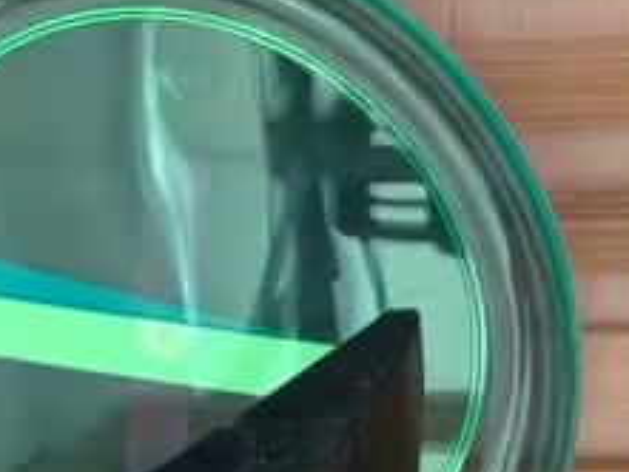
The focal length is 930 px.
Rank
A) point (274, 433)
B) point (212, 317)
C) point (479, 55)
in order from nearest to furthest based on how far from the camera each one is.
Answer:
point (274, 433) → point (479, 55) → point (212, 317)

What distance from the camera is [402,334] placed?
0.098 meters

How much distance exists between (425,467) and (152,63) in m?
0.088

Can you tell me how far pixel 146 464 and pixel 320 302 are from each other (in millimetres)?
49

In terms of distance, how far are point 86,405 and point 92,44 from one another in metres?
0.069

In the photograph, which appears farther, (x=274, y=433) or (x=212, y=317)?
(x=212, y=317)

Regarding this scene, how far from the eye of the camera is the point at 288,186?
17.0 centimetres

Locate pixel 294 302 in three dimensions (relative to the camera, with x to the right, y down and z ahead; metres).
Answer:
(-0.003, 0.012, 0.176)

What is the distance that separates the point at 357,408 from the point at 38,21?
4.72 inches

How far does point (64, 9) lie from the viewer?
0.173 metres

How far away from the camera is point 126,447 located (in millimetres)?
193

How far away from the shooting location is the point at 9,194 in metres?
0.187

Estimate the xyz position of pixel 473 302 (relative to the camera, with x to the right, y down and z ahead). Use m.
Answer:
(0.028, 0.012, 0.164)

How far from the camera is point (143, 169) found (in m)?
0.178

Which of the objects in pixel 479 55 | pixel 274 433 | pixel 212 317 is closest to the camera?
pixel 274 433

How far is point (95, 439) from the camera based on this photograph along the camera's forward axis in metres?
0.194

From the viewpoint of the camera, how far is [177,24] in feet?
0.550

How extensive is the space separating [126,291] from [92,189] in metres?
0.020

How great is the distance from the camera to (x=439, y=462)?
17.2cm

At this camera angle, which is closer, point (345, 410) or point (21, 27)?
point (345, 410)

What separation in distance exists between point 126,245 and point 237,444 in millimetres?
113

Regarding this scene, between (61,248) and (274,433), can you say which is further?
(61,248)

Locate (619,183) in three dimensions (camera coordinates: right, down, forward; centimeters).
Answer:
(5.4, -0.9, 15.8)
